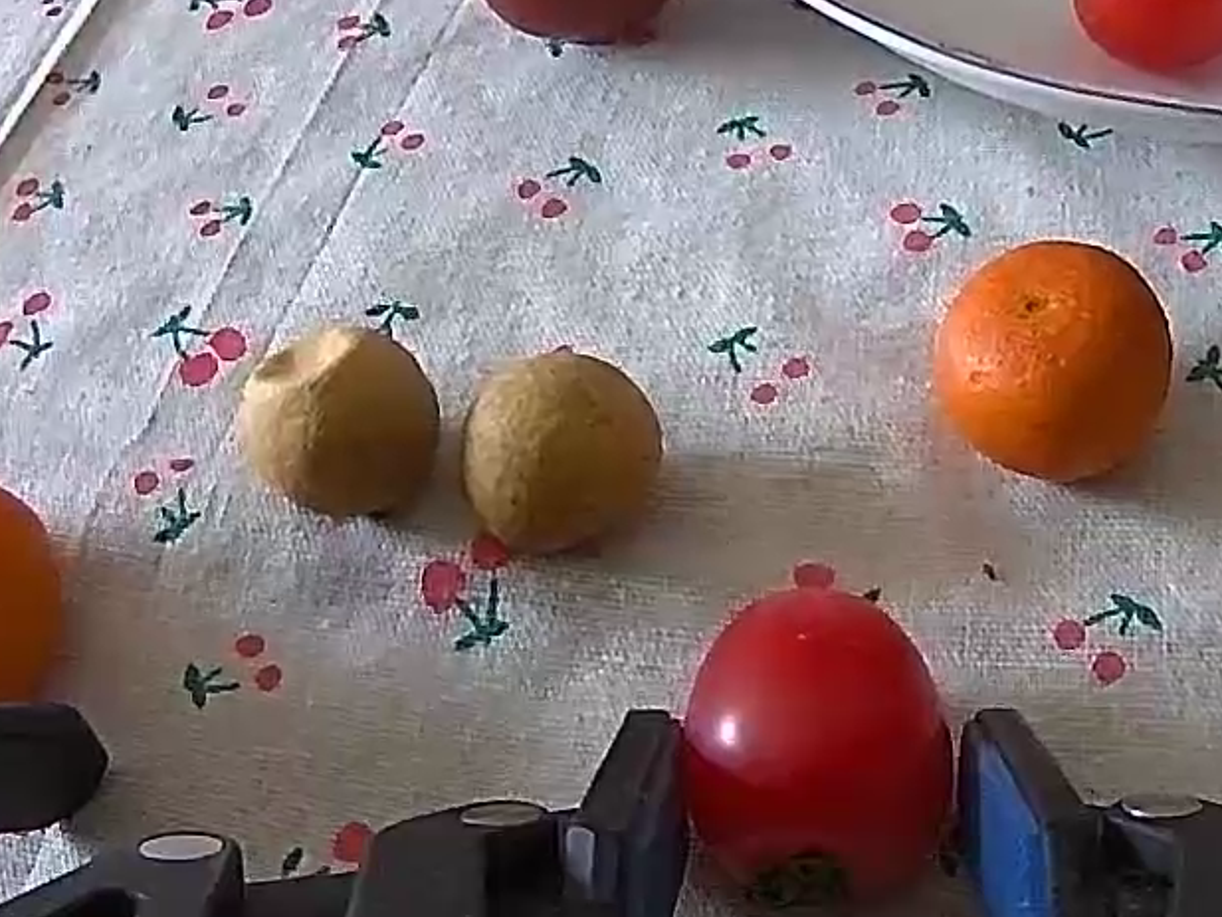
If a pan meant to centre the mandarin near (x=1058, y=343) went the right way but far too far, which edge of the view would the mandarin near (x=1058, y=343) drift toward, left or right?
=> left
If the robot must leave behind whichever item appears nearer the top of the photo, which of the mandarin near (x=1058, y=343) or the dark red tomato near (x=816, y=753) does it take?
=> the dark red tomato
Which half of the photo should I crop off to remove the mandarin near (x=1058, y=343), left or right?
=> right
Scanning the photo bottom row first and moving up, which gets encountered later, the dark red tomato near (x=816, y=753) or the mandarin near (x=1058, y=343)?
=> the mandarin
